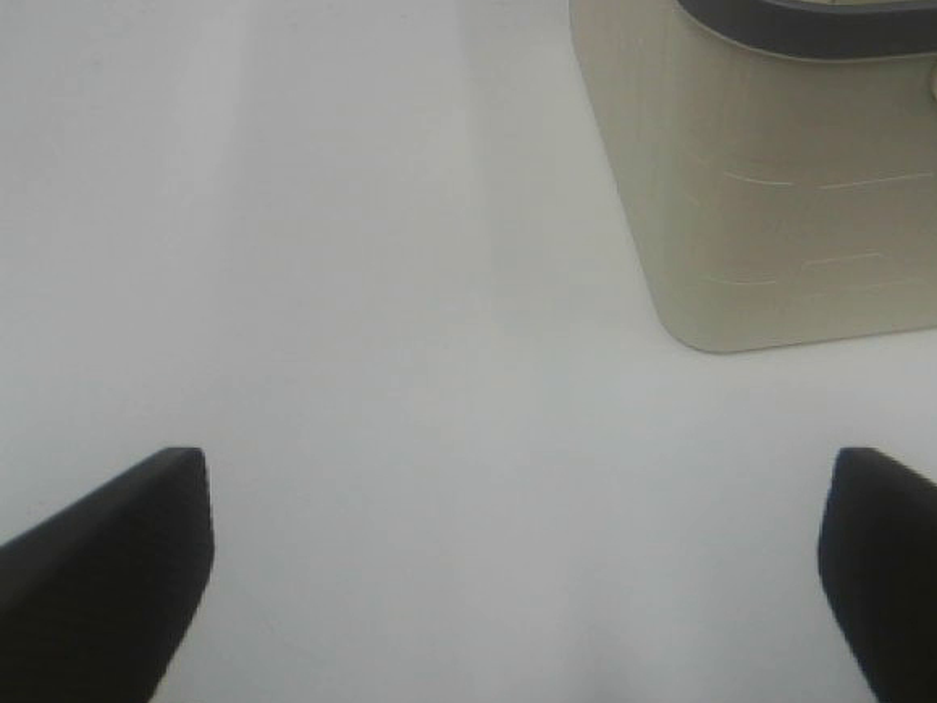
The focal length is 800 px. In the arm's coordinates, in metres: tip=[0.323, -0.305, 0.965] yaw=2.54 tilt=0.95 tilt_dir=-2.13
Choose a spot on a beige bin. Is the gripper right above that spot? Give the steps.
Beige bin: at (792, 210)
Going straight down, the gripper lands: below the image
Gap right in the image ≈ 0.108 m
Gap up in the image ≈ 0.169 m
Image right, in the arm's axes = (cos(yaw), sin(yaw)) = (cos(2.54), sin(2.54)) = (-0.824, 0.566)
Image up, in the arm's axes = (-sin(yaw), cos(yaw)) = (-0.566, -0.824)
Move = gap right × image right + gap up × image up = 0.108 × (-0.824, 0.566) + 0.169 × (-0.566, -0.824) = (-0.185, -0.078) m
New position = tip + move = (0.323, -0.305) + (-0.185, -0.078) = (0.138, -0.383) m
Length of the move = √((-0.185)² + (-0.078)²) = 0.201 m
Lined up (within 0.02 m)? 0.201 ≥ 0.02, so no
